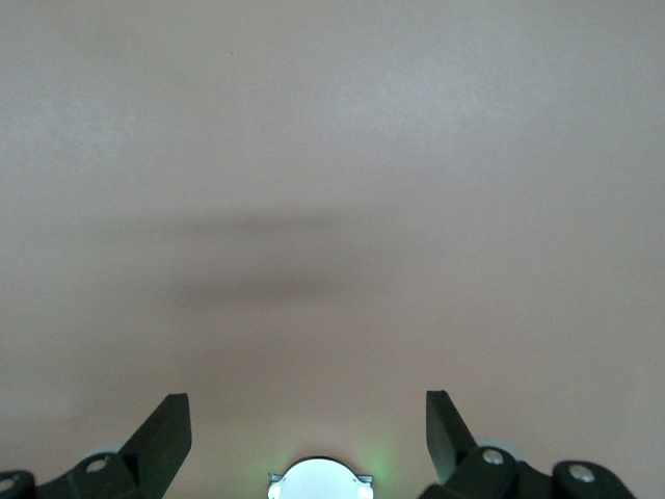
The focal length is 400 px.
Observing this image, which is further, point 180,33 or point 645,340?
point 645,340

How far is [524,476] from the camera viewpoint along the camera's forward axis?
0.333 ft

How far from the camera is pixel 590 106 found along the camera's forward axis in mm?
549

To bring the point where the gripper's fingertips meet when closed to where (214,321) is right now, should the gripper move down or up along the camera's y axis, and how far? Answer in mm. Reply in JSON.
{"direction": "down", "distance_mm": 55}

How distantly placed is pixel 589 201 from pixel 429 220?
232 millimetres

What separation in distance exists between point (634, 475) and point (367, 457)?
0.46 metres

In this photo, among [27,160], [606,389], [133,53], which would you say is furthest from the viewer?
[606,389]

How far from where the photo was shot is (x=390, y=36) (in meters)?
0.54

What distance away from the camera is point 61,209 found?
0.62 m

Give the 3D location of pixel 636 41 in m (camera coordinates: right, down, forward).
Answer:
(0.397, -0.277, 0.526)

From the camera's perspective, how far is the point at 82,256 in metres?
0.64

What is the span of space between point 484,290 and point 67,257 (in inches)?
26.13

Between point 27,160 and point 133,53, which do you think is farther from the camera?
point 27,160

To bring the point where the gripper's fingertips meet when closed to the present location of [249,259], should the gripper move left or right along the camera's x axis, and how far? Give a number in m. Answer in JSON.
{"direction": "left", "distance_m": 0.122}

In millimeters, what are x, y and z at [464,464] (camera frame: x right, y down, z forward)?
(34, 56, 105)

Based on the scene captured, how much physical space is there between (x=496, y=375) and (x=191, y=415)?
20.53 inches

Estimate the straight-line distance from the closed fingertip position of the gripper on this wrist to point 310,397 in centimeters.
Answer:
55.1

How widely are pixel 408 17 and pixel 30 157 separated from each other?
23.23 inches

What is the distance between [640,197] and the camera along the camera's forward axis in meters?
0.57

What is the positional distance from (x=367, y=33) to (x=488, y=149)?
0.762 feet

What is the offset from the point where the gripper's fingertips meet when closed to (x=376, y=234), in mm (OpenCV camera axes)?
(74, -85, 445)

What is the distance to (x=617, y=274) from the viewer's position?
60.5 cm

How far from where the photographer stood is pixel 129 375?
68.4 cm

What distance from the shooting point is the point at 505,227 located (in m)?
0.60

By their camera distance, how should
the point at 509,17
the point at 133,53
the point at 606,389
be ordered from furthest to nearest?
the point at 606,389
the point at 133,53
the point at 509,17

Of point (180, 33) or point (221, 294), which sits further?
point (221, 294)

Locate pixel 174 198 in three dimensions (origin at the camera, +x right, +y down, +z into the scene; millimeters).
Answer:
(-245, -81, 609)
